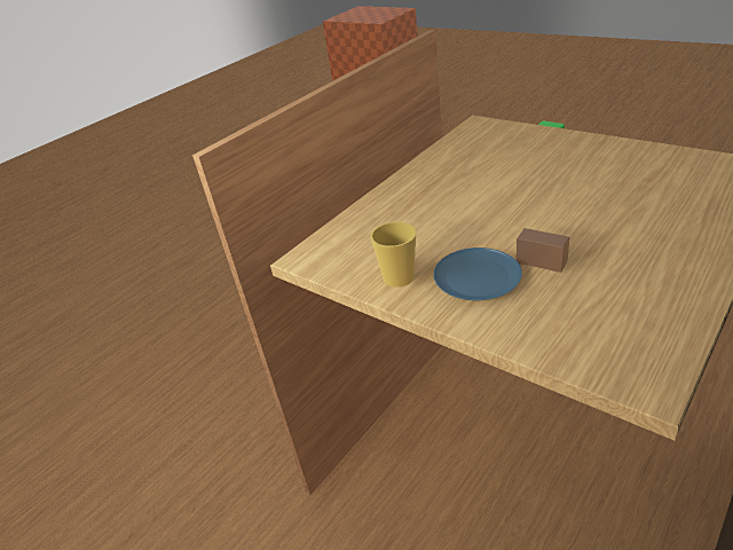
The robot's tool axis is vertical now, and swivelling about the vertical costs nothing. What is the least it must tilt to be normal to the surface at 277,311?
90°

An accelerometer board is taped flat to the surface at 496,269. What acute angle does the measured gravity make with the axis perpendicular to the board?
1°

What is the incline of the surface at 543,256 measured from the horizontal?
90°

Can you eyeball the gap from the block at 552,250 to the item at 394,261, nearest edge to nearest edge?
18.6 cm

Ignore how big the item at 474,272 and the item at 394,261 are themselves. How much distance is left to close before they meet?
3.6 cm

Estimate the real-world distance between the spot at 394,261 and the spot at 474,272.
16.0 cm

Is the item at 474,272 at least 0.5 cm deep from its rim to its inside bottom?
yes

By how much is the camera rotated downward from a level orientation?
36°

